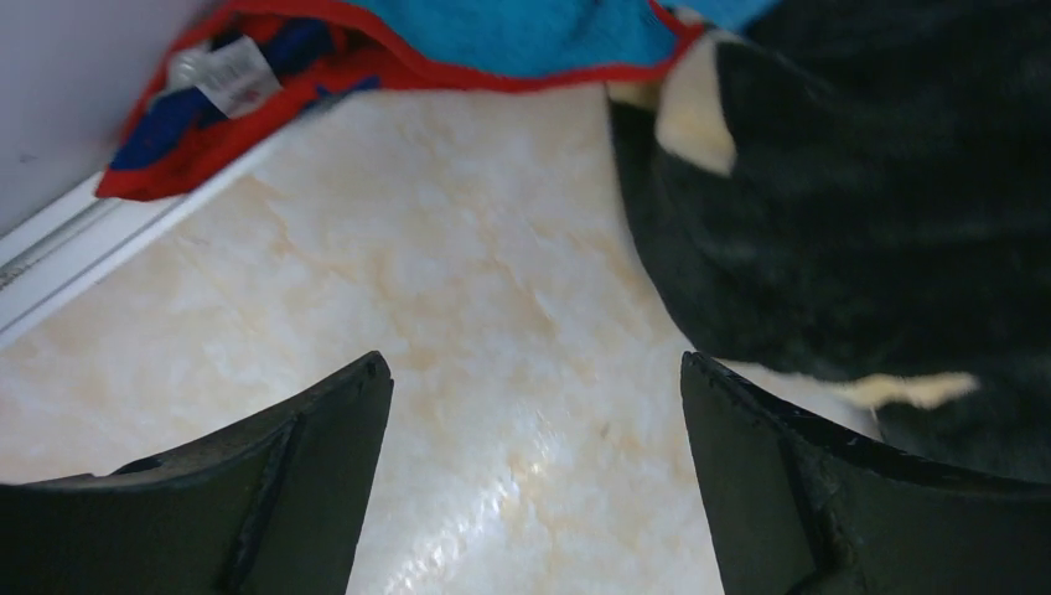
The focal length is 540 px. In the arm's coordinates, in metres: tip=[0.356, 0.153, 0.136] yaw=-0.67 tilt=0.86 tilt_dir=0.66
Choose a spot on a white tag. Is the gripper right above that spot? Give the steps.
White tag: at (238, 83)
Spot straight below the gripper: (469, 325)
Offset right in the image: about -0.099 m
Offset up in the image: about 0.105 m
Image right, in the arm's axes = (cos(yaw), sin(yaw)) = (cos(-0.67), sin(-0.67)) = (0.784, -0.621)
Image up, in the arm's axes = (-sin(yaw), cos(yaw)) = (0.621, 0.784)
Move = offset right * image right + offset up * image up = -0.099 * (0.784, -0.621) + 0.105 * (0.621, 0.784) = (-0.012, 0.144) m
Goal = tip + move = (0.356, 0.153) + (-0.012, 0.144) = (0.344, 0.297) m
Length of the move = sqrt((-0.012)^2 + 0.144^2) = 0.144 m
Lined up (within 0.02 m)? 0.144 >= 0.02, so no
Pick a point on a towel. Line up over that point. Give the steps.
Towel: at (279, 55)
Spot straight below the gripper: (469, 325)
Offset right in the image: about -0.083 m
Offset up in the image: about 0.119 m
Image right, in the arm's axes = (cos(yaw), sin(yaw)) = (cos(-0.67), sin(-0.67)) = (0.784, -0.621)
Image up, in the arm's axes = (-sin(yaw), cos(yaw)) = (0.621, 0.784)
Move = offset right * image right + offset up * image up = -0.083 * (0.784, -0.621) + 0.119 * (0.621, 0.784) = (0.009, 0.145) m
Goal = tip + move = (0.356, 0.153) + (0.009, 0.145) = (0.365, 0.298) m
Length of the move = sqrt(0.009^2 + 0.145^2) = 0.145 m
Lined up before moving (within 0.02 m)? 0.145 >= 0.02, so no
